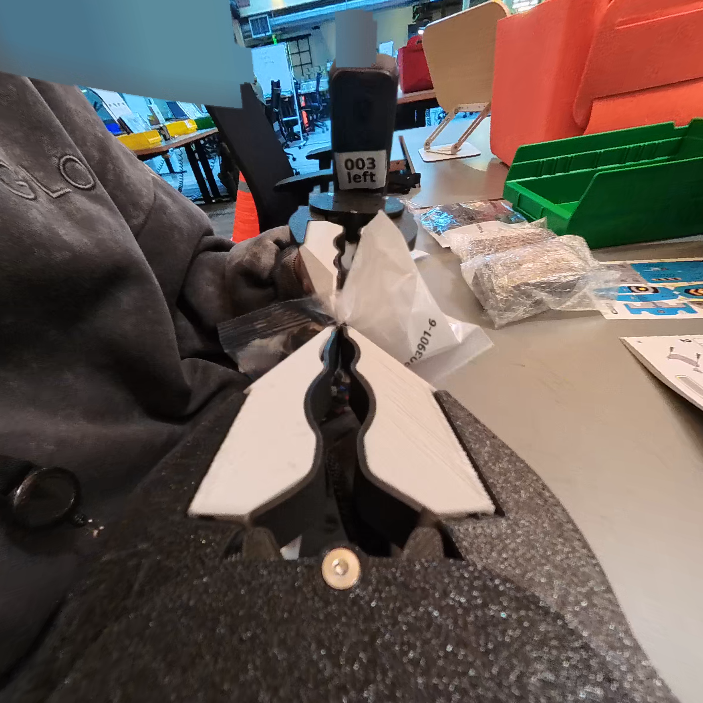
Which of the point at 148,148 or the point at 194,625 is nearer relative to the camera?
the point at 194,625

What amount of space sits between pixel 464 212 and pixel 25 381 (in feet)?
2.02

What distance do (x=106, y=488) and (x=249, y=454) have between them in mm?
217

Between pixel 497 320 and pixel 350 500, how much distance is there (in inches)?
9.76

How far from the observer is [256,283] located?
0.34m

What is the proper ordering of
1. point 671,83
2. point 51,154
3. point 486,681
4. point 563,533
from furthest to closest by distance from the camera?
point 671,83 → point 51,154 → point 563,533 → point 486,681

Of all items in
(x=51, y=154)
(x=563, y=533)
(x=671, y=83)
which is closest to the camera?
(x=563, y=533)

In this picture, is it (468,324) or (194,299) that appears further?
(194,299)

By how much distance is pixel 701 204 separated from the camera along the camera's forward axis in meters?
0.42

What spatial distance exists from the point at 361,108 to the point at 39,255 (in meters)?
0.22

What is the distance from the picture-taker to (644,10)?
1.572 ft

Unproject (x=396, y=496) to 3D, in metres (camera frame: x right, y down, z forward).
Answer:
(0.009, 0.030, 0.066)

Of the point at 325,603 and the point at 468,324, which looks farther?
the point at 468,324

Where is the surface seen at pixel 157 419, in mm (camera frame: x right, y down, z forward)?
(-172, 61, 280)

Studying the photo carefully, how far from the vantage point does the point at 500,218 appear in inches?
21.43

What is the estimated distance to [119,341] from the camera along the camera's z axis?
0.24 meters

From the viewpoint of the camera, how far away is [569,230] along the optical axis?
43.8 centimetres

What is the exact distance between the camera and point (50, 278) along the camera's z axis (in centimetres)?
20.0

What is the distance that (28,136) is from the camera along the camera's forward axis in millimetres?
211

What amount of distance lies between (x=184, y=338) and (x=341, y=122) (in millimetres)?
259

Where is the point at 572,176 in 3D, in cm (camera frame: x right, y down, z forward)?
(37.6, -29.6, 57.0)

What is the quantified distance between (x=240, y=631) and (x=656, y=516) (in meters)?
0.26

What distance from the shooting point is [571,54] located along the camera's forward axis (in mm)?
535
